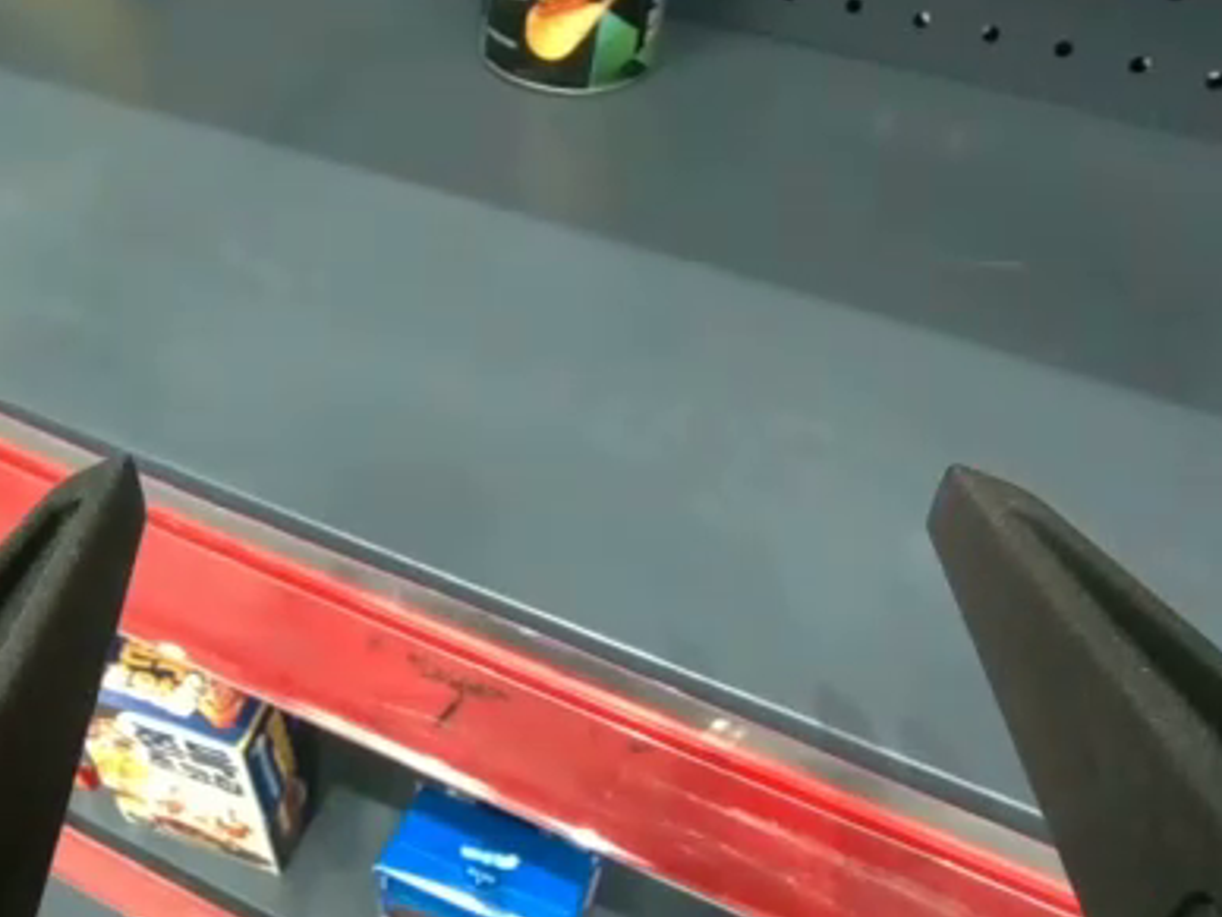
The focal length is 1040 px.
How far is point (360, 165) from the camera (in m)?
0.362
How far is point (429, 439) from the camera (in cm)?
28.6
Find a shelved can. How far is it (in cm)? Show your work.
Position in the image: (571, 7)
Endpoints: (486, 26), (659, 26)
Apparent size = 659 - 486 = 173 px
True size: about 6.6 cm
Distance = focal length * true size / apparent size = 1040 * 6.6 / 173 = 39.7 cm
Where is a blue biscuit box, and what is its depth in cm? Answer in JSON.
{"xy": [486, 887], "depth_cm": 45.4}
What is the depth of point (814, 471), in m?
0.288
